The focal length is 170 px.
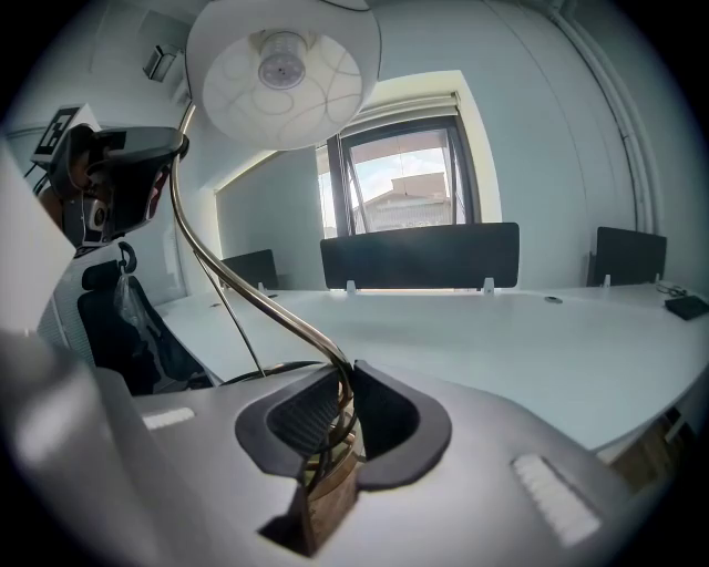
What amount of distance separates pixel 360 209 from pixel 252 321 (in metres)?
0.851

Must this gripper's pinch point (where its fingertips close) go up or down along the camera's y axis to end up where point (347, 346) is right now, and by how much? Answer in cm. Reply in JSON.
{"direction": "down", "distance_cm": 8.5}

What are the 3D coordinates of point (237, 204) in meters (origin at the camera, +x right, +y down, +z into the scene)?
(-0.974, -0.647, 1.166)

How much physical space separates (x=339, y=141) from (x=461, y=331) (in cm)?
113.3

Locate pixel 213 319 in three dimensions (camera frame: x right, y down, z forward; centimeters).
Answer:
(-56.3, 15.2, 54.6)

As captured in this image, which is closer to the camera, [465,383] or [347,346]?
[465,383]

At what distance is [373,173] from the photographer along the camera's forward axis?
36.31 inches

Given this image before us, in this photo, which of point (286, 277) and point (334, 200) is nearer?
point (334, 200)

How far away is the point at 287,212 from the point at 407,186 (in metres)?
0.754

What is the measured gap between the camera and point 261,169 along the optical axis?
1001 millimetres

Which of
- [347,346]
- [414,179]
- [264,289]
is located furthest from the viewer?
[264,289]

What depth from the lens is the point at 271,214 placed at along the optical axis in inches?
41.07

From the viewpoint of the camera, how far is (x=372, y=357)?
0.978 feet

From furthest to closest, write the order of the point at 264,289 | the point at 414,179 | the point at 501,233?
the point at 264,289
the point at 414,179
the point at 501,233

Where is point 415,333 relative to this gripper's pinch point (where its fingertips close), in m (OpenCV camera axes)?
(0.147, 0.066, 0.250)

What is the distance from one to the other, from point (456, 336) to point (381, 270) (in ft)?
1.287

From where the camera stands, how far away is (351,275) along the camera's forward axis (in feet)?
2.355

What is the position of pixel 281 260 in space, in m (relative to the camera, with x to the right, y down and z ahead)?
(-0.494, -0.142, 1.093)

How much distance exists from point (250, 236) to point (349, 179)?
858mm

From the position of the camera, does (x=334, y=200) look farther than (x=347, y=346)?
Yes

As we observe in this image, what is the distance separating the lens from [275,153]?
36.68 inches

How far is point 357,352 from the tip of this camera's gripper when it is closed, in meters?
0.230

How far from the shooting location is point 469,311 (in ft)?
1.363

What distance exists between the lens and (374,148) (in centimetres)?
87.6

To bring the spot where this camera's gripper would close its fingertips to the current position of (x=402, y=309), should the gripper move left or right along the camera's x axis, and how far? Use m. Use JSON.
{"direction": "right", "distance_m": 0.157}

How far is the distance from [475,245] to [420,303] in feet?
0.946

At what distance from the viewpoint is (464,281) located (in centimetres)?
54.6
